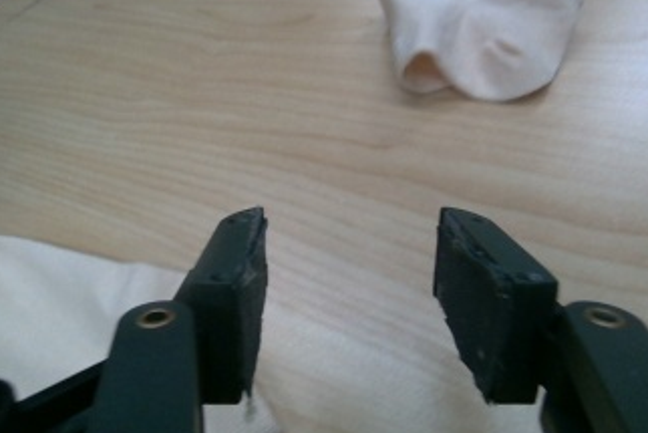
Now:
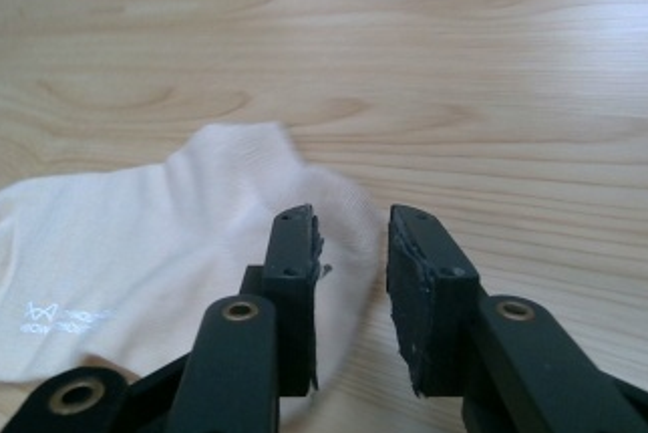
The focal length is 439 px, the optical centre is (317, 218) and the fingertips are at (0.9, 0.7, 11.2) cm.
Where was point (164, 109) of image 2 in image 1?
[306, 27]
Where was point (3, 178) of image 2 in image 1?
[178, 62]
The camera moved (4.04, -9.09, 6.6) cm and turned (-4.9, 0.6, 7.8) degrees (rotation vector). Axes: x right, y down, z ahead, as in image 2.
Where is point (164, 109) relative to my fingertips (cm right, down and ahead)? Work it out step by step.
Same point in image 1: (306, 27)
Lens distortion: small
Corrected for the turn = (306, 27) rotated by (4.9, -0.6, -7.8) degrees = (271, -16)
Disparity in y = -16 − 109 = -125 px
Pixels from centre = -16 − 218 = -234 px
Depth = (focal length × move down − pixels from centre × move ahead) ÷ disparity = (439 × (-9.09) − (-234) × 6.6) ÷ (-125) = (-3990.51 − (-1544.4)) ÷ (-125) = -2446.11 ÷ (-125) = 19.6 cm
Right of the camera = (x − centre x) × depth ÷ focal length = (164 − 317) × 19.6 ÷ 439 = -6.8 cm
Down from the camera = (y − centre y) × depth ÷ focal length = (109 − 218) × 19.6 ÷ 439 = -4.9 cm
Offset = (right, down, depth) − fingertips = (-6.8, -4.9, 19.6) − (0.9, 0.7, 11.2) = (-7.7, -5.6, 8.4) cm
Would closing now pinch that exact spot? no
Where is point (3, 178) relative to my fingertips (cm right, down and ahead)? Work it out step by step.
Same point in image 1: (178, 62)
Lens distortion: small
Corrected for the turn = (178, 62) rotated by (4.9, -0.6, -7.8) degrees = (145, 39)
Disparity in x = 145 − 3 = 142 px
Pixels from centre = 145 − 317 = -172 px
Depth = (focal length × move right − pixels from centre × move ahead) ÷ disparity = (439 × 4.04 − (-172) × 6.6) ÷ 142 = (1773.56 − (-1135.2)) ÷ 142 = 2908.76 ÷ 142 = 20.5 cm
Right of the camera = (x − centre x) × depth ÷ focal length = (3 − 317) × 20.5 ÷ 439 = -14.7 cm
Down from the camera = (y − centre y) × depth ÷ focal length = (178 − 218) × 20.5 ÷ 439 = -1.9 cm
Offset = (right, down, depth) − fingertips = (-14.7, -1.9, 20.5) − (0.9, 0.7, 11.2) = (-15.6, -2.6, 9.3) cm
Would closing now pinch that exact spot? no
